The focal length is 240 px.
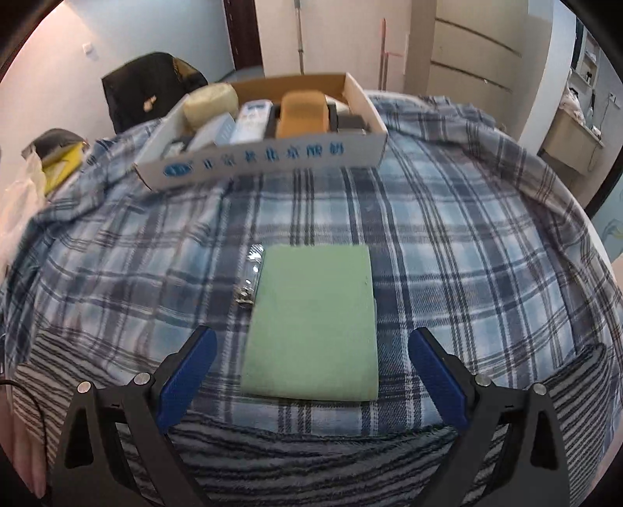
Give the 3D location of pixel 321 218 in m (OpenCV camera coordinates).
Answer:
(0.008, -0.030, 0.174)

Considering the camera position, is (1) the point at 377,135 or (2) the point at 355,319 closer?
(2) the point at 355,319

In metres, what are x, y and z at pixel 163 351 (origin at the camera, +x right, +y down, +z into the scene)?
(-0.088, 0.054, 0.117)

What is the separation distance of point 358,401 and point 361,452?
0.027 m

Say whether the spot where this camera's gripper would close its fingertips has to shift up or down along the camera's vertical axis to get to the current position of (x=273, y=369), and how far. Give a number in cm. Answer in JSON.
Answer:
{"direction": "down", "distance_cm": 1.9}

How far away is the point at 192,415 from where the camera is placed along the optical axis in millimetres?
97

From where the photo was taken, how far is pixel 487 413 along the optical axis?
0.146ft

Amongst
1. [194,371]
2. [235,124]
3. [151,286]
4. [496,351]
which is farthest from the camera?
[235,124]

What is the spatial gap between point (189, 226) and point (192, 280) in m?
0.048

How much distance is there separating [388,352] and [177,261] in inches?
5.81

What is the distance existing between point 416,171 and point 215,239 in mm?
190

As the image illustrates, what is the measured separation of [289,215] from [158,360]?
0.447 ft

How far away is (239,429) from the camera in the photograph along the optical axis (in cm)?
9.3

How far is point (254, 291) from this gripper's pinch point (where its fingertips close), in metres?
0.039

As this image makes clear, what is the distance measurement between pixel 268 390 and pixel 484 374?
0.423ft

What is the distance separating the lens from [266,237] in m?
0.166

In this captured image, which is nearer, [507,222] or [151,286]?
[151,286]

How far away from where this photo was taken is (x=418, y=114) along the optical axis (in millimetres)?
236

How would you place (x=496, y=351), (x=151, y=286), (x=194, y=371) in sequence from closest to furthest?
1. (x=194, y=371)
2. (x=496, y=351)
3. (x=151, y=286)

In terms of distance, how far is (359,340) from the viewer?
4.66 inches

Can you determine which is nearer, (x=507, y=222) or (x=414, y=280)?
(x=414, y=280)

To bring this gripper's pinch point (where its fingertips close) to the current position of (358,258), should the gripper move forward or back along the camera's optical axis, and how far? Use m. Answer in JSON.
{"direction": "forward", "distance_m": 0.021}

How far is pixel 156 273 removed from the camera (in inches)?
6.04

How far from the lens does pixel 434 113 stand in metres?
0.228

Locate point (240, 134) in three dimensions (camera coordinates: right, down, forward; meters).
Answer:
(-0.073, -0.131, 0.219)

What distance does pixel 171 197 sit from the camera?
0.619 feet

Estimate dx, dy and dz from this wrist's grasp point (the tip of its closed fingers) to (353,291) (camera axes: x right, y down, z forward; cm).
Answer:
(2.4, -1.9, 0.7)
